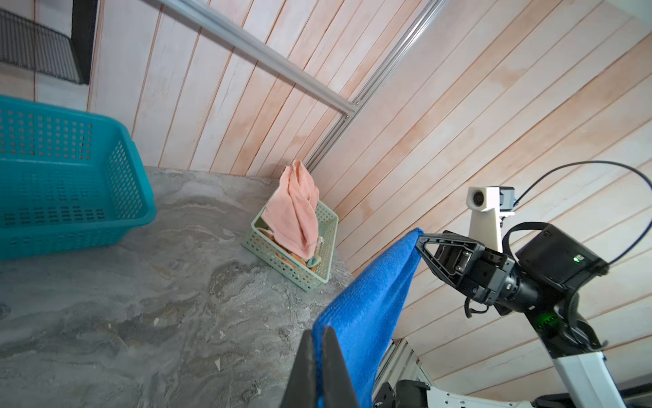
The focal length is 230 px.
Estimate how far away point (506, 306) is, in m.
0.343
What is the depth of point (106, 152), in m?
0.493
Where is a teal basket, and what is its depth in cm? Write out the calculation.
Position in the image: (78, 196)
Opposite edges: (78, 111), (78, 249)
Apparent size = 249 - 111 = 138 px
Actual size ≈ 24.8 cm
Depth = focal length × actual size / apparent size = 230 × 24.8 / 138 = 41.3 cm
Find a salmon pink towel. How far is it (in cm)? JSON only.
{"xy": [288, 214], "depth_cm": 72.7}
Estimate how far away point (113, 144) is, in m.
0.486
